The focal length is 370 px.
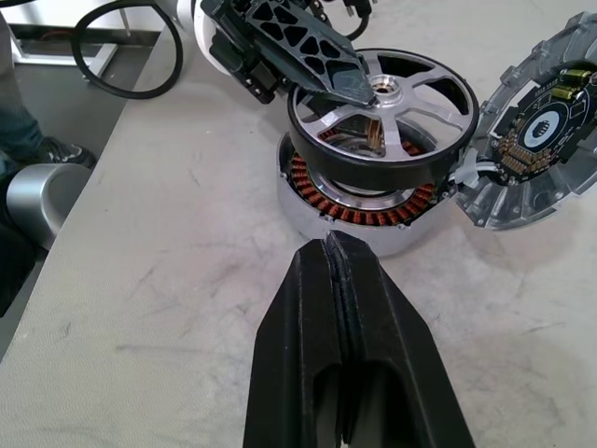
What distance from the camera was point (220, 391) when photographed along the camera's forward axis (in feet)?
0.478

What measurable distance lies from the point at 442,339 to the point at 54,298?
0.576ft

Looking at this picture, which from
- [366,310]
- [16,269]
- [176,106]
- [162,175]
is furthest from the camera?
[16,269]

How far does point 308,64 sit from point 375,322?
141mm

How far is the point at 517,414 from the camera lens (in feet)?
0.477

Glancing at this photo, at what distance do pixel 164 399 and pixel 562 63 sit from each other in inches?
8.17

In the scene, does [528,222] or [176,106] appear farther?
[176,106]

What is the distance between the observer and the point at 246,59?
19.3 centimetres

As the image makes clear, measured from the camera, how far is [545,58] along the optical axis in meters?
0.156

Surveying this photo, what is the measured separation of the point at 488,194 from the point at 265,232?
106 millimetres

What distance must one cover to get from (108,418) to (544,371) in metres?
0.178

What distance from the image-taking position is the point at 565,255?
0.193 metres

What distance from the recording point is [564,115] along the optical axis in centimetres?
14.0

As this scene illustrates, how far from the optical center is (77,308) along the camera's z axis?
16.3cm

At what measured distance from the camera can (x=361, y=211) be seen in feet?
0.585

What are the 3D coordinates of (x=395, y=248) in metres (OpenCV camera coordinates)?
(0.049, 0.012, 0.179)

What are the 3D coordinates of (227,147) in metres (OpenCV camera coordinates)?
(-0.042, -0.047, 0.232)

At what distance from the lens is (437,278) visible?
18.2 cm

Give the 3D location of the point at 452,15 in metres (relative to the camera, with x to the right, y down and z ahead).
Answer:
(0.157, -0.205, 0.361)

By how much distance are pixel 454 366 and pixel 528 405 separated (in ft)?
0.100

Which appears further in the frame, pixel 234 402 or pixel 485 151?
pixel 485 151

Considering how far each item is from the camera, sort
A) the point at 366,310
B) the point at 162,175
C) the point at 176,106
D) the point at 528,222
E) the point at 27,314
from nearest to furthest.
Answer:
the point at 366,310 < the point at 528,222 < the point at 27,314 < the point at 162,175 < the point at 176,106

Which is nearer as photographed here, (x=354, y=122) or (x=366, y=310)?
(x=366, y=310)
